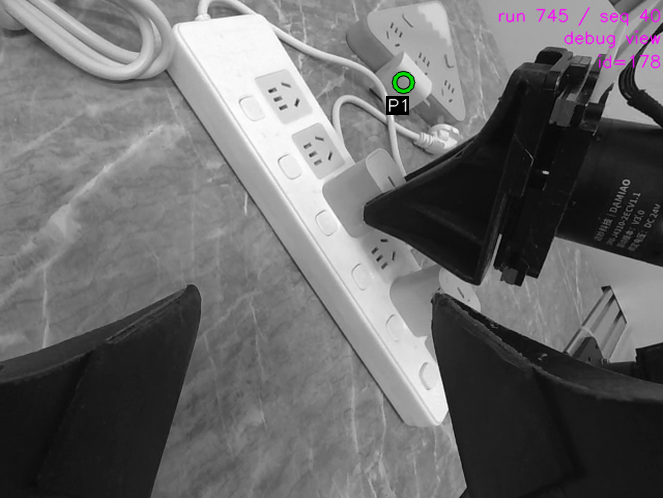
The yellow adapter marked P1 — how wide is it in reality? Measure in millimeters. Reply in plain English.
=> Around 36 millimeters across.
